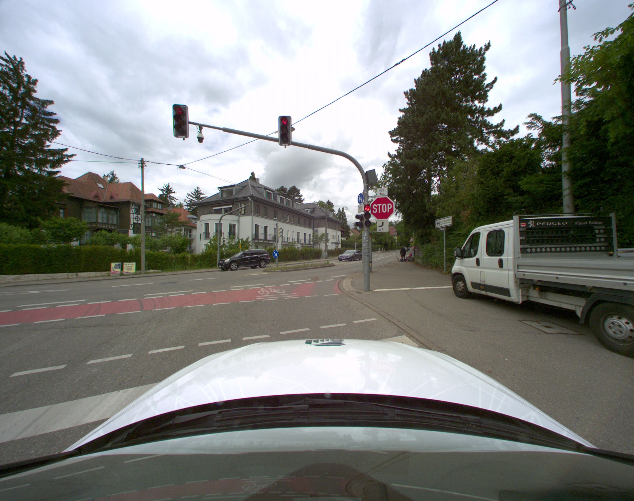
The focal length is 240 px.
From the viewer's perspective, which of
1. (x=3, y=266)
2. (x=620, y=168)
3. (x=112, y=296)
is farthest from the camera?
(x=3, y=266)

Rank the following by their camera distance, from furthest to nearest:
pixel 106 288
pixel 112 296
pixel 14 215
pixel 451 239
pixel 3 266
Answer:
pixel 14 215
pixel 3 266
pixel 451 239
pixel 106 288
pixel 112 296

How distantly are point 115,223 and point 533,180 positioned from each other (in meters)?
55.2

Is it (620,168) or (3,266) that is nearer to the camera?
(620,168)

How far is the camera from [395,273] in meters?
13.8

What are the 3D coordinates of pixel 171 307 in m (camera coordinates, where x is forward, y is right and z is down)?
(6.41, -4.04, 1.56)

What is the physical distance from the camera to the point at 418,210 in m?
18.1

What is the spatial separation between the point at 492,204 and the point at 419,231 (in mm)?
9477

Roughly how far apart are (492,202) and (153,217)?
52.4 metres

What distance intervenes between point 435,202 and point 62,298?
754 inches

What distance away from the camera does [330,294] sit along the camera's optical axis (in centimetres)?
841

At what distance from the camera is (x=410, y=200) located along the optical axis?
18.8 meters

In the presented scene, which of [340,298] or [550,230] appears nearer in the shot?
[550,230]

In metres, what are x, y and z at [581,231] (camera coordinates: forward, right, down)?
(5.08, 5.57, -0.38)

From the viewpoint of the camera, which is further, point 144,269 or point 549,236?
point 144,269

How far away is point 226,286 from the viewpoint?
1022cm

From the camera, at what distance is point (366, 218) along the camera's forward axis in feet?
28.6

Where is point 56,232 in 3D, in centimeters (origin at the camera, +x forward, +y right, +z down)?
(2495, -2788, -168)

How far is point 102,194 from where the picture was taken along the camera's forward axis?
144ft

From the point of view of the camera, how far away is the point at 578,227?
18.5ft

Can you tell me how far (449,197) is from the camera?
1443 cm

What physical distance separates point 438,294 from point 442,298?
0.60m

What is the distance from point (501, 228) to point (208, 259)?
2554 centimetres
